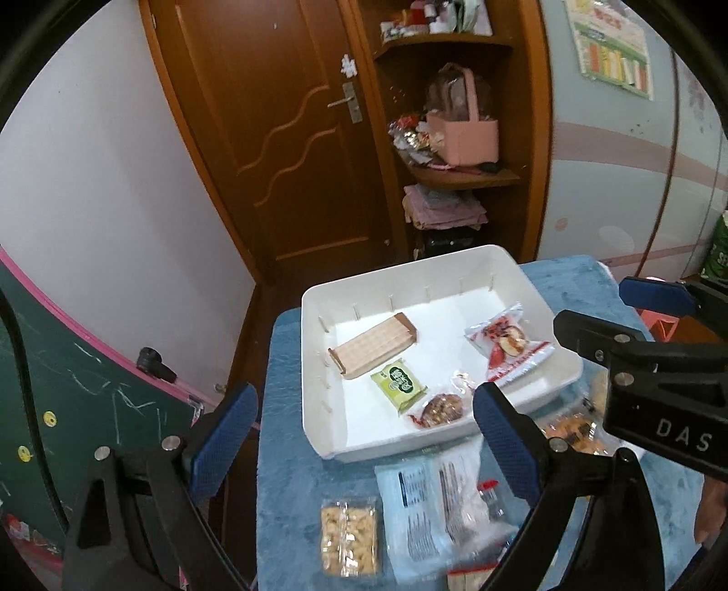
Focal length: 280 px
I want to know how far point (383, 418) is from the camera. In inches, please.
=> I'd estimate 13.4in.
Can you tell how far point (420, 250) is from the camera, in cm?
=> Maybe 115.8cm.
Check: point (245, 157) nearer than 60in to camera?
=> yep
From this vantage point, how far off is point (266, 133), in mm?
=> It's roughly 1022mm from the lens.
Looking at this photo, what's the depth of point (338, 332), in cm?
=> I'd say 45.3cm.
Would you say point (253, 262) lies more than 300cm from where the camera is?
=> nope
